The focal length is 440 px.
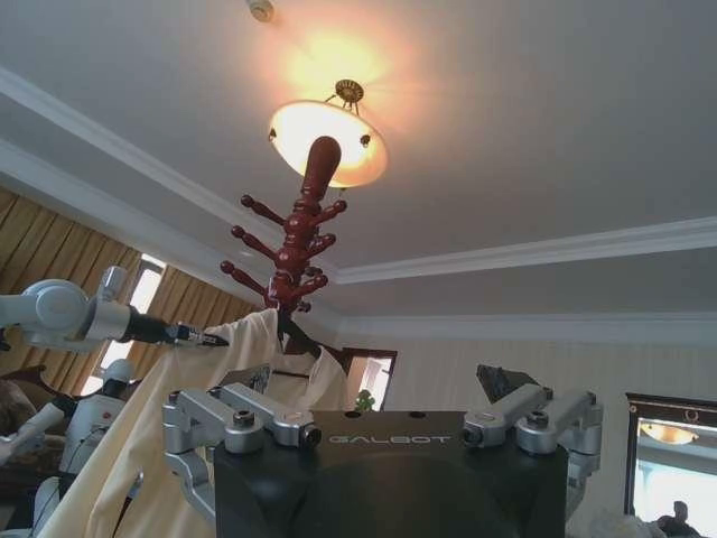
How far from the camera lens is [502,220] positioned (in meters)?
2.85

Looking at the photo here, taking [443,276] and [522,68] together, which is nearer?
[522,68]

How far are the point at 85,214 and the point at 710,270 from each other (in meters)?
4.60

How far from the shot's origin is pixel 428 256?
3.66 metres

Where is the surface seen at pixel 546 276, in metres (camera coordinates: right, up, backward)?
(1.376, -0.023, -3.120)

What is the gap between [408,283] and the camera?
3972 mm

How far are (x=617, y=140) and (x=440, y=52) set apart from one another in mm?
915

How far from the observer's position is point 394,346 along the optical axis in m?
5.03

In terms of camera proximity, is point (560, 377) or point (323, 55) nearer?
point (323, 55)

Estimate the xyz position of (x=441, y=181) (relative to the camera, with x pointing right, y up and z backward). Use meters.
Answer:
(0.531, 0.553, -2.630)

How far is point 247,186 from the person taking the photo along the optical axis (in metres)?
3.34

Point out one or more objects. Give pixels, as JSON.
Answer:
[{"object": "clothes hanger", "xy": [297, 240]}]

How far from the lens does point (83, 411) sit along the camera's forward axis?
225.5 centimetres

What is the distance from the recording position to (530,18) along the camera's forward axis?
157.0cm

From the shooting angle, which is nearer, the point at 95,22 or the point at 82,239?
the point at 95,22

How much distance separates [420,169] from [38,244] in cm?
362.2

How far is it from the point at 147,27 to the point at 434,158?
5.196 ft

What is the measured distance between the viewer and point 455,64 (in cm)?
183.8
